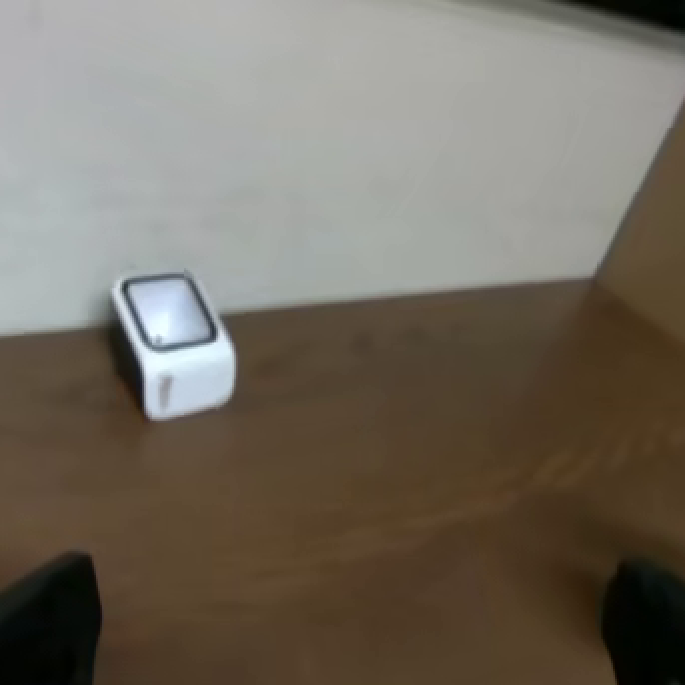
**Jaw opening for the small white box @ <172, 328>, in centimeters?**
8.8 cm.

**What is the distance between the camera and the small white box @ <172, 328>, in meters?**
0.580 m.

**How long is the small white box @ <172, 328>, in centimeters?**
13.3 cm.

